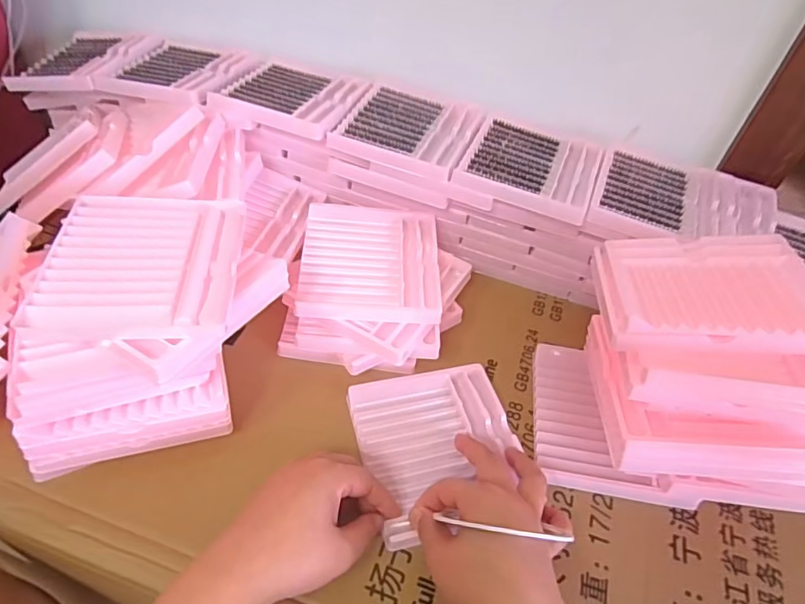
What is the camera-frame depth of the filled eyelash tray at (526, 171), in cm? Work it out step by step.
Edge pixels: (466, 151), (592, 191)
Physical size across the view ≈ 13.6 cm
Size in pixels = √((592 − 466)² + (191 − 151)²) = 132 px
Focal length ≈ 540 px
Distance = focal length × physical size ÷ size in pixels = 540 × 13.6 ÷ 132 = 55.6 cm
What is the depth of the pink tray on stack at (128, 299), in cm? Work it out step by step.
Edge pixels: (25, 296), (233, 296)
Physical size across the view ≈ 15.4 cm
Size in pixels = 233 − 25 = 208 px
Distance = focal length × physical size ÷ size in pixels = 540 × 15.4 ÷ 208 = 40.0 cm
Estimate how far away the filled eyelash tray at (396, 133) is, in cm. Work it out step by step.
Edge pixels: (345, 118), (462, 154)
Physical size across the view ≈ 13.1 cm
Size in pixels = √((462 − 345)² + (154 − 118)²) = 122 px
Distance = focal length × physical size ÷ size in pixels = 540 × 13.1 ÷ 122 = 58.0 cm
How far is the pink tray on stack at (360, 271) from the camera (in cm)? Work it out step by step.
Edge pixels: (300, 267), (438, 267)
Physical size across the view ≈ 13.5 cm
Size in pixels = 438 − 300 = 138 px
Distance = focal length × physical size ÷ size in pixels = 540 × 13.5 ÷ 138 = 52.8 cm
